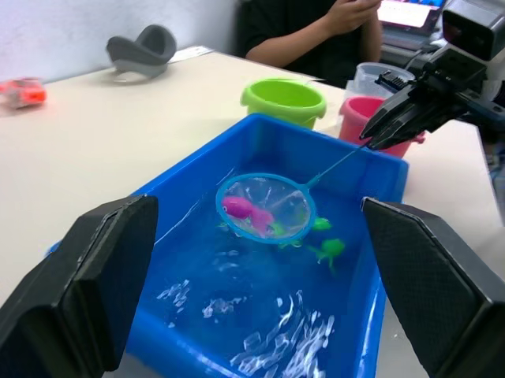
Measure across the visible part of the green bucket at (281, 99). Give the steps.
Actual size: about 11.6 cm
Endpoints: (244, 90), (325, 110)
Size in pixels = sqrt((325 - 244)^2 + (110 - 90)^2) = 83 px
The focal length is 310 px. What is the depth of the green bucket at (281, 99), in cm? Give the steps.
Depth = focal length * actual size / size in pixels = 310 * 11.6 / 83 = 43.3 cm
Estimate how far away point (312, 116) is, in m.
0.411
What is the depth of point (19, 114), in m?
0.511
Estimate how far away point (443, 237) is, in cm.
6.8
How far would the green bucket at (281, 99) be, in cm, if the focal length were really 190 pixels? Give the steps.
Depth = focal length * actual size / size in pixels = 190 * 11.6 / 83 = 26.6 cm
